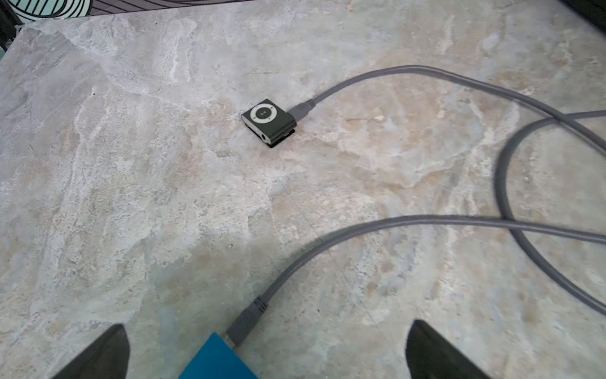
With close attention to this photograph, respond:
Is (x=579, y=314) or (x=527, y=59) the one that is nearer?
(x=579, y=314)

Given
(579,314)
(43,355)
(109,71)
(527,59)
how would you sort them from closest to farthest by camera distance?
(43,355) < (579,314) < (109,71) < (527,59)

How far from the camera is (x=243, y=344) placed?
0.527 feet

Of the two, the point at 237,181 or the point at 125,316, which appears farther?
the point at 237,181

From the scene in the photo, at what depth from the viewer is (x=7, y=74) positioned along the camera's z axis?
0.257 metres

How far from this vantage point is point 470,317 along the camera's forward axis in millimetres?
180

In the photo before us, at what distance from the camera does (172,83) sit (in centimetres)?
26.2

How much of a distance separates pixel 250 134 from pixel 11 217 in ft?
0.642

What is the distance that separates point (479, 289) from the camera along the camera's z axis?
189 millimetres

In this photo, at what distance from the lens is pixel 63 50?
0.917ft

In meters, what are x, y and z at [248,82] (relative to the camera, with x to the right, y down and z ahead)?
(-0.056, -0.101, 0.268)

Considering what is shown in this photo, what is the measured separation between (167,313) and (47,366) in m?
0.071

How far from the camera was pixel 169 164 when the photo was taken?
0.708 ft

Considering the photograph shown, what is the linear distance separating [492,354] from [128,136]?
294 millimetres

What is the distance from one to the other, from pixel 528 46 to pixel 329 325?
337 millimetres

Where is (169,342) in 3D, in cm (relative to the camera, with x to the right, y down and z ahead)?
(-7.9, 8.3, 15.8)

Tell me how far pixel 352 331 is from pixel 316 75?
21.3cm

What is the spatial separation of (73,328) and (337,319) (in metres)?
0.160

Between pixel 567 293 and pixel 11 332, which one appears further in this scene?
pixel 567 293

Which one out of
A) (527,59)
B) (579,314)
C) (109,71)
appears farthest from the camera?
(527,59)

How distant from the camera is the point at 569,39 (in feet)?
1.058

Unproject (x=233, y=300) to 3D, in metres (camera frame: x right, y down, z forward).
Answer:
(-0.044, 0.064, 0.171)

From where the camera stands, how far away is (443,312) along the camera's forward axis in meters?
0.180
